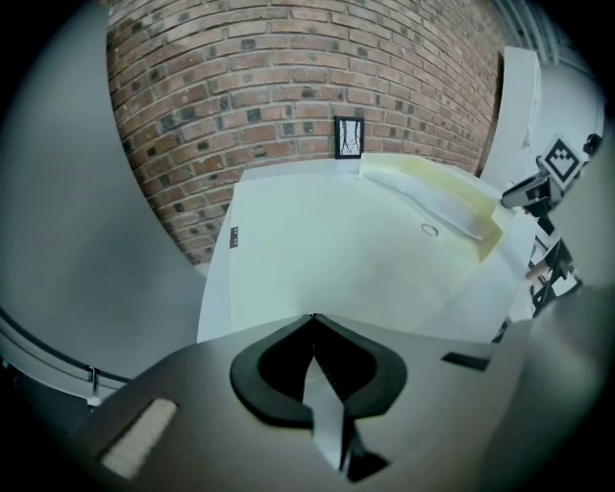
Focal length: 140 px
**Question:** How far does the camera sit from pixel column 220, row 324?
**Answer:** Close to 0.119 metres.

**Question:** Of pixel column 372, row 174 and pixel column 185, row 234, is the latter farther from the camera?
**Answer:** Yes.

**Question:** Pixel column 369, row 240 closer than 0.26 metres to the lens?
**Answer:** Yes.

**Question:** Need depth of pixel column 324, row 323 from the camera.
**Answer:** 0.087 metres.

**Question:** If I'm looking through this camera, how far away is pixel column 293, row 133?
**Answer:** I'd estimate 0.413 metres.

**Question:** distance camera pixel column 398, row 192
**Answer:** Somewhere near 0.263 metres.

